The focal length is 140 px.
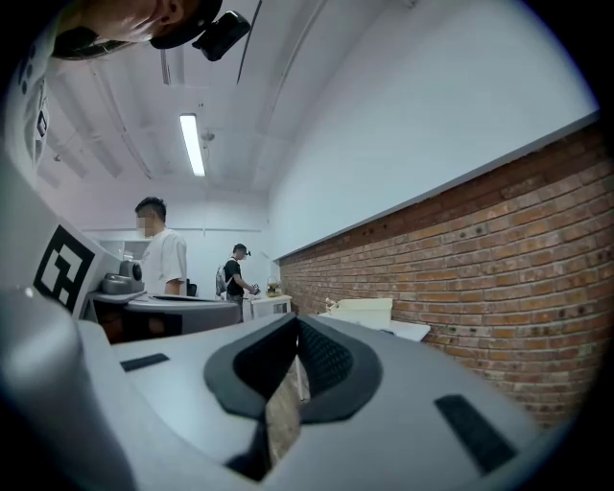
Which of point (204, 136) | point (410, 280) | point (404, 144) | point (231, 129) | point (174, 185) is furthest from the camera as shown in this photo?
point (174, 185)

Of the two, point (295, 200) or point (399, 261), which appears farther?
point (295, 200)

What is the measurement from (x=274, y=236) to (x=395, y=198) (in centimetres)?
242.8

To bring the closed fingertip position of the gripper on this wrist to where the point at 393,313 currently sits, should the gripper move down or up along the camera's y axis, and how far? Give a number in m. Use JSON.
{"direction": "down", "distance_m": 0.390}

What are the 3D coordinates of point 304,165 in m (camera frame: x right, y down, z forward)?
(0.040, -0.992, 1.654)

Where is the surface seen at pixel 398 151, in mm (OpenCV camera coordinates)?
(528, -514, 616)

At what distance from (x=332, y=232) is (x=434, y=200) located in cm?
77.0

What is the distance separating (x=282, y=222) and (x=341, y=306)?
1.766 metres

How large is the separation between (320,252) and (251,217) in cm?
217.7

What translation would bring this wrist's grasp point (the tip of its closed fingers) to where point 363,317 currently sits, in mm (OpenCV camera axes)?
(344, 342, 601)

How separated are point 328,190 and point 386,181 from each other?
22.95 inches

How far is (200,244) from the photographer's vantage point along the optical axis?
2.637 metres

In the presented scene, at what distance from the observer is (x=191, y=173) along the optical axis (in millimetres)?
2458

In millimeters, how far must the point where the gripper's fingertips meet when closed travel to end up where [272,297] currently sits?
2301

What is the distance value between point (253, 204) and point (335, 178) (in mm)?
2565

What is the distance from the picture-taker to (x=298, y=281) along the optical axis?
2.201 metres

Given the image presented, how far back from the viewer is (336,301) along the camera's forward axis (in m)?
1.364

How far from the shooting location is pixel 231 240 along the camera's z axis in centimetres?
292.5

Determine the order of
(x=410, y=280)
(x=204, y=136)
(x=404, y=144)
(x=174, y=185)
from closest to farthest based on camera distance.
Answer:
(x=404, y=144) → (x=410, y=280) → (x=204, y=136) → (x=174, y=185)

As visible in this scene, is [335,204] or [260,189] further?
[260,189]

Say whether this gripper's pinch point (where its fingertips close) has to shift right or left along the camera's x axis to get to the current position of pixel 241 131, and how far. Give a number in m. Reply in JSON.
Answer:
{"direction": "left", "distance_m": 0.862}

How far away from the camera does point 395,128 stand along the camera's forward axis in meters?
0.597

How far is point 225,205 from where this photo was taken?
297.0 cm

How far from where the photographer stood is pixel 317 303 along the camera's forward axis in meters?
1.692

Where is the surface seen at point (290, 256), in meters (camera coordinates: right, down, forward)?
(-0.197, 0.194, 2.541)

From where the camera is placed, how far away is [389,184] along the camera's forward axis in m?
0.708

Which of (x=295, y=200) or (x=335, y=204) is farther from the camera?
(x=295, y=200)
